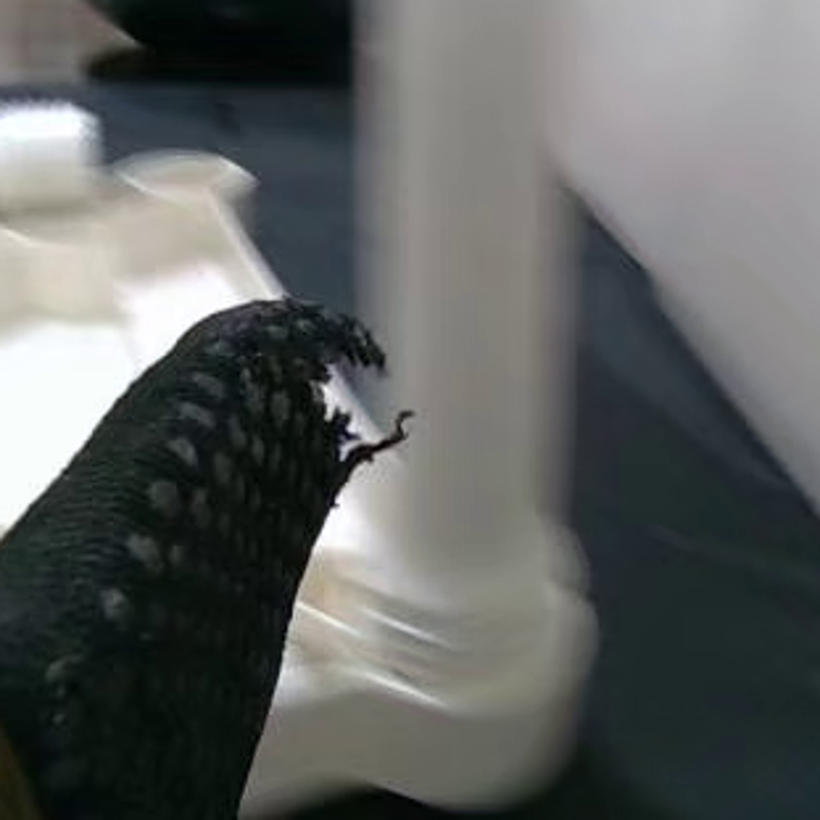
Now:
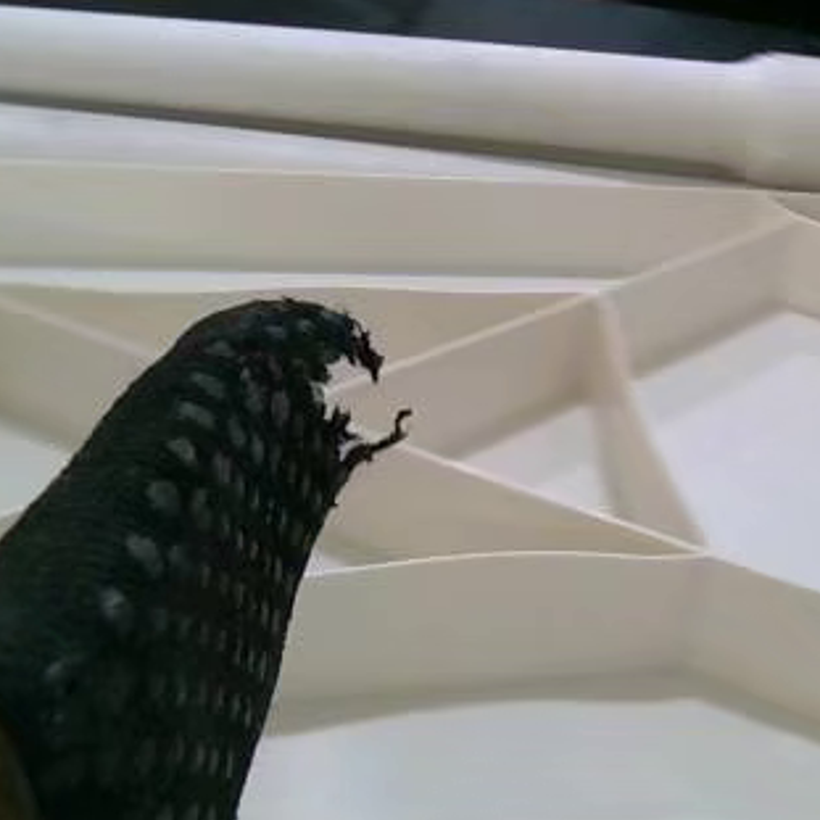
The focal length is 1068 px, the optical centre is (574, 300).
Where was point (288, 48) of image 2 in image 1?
out of view
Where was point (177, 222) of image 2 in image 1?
out of view
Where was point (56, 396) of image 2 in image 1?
out of view
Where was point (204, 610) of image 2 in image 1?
on the gripper
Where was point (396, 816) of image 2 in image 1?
out of view
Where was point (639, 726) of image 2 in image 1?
out of view
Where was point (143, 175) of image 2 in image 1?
out of view
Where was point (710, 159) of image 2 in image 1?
out of view
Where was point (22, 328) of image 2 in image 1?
out of view
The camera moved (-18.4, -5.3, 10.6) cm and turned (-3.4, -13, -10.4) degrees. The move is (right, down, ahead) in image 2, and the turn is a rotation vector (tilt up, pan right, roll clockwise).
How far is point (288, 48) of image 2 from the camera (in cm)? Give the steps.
Match in image 1: out of view, so can't triangulate
Estimated depth ≈ 36.8 cm
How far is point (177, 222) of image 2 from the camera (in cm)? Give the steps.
Match in image 1: out of view, so can't triangulate
Estimated depth ≈ 33.2 cm
